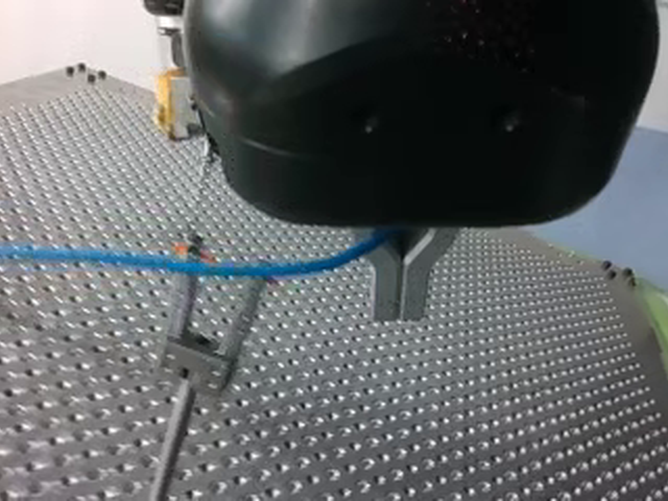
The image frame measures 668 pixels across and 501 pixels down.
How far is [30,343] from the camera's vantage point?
16.04 inches

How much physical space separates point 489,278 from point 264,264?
0.972ft

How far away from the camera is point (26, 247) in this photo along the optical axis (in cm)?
49.4

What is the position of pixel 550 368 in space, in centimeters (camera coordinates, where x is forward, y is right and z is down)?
(58.2, 20.0, 10.9)

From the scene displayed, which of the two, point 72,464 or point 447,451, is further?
point 447,451

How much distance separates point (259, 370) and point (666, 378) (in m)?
0.435

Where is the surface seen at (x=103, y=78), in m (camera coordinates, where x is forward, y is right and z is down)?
(0.891, -0.318, -0.237)

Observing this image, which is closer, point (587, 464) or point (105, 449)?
point (105, 449)

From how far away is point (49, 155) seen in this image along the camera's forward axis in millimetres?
641

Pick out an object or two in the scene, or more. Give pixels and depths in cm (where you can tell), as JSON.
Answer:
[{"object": "post clip", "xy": [199, 353], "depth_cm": 25.5}, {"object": "blue cable", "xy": [57, 253]}]

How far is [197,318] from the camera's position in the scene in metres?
0.483

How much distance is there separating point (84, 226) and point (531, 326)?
438mm

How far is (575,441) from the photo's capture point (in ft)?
1.627

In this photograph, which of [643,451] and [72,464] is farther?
[643,451]

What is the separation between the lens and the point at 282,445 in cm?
39.5

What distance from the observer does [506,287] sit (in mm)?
709

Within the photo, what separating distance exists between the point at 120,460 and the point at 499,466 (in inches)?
9.99

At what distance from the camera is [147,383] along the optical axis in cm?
40.7
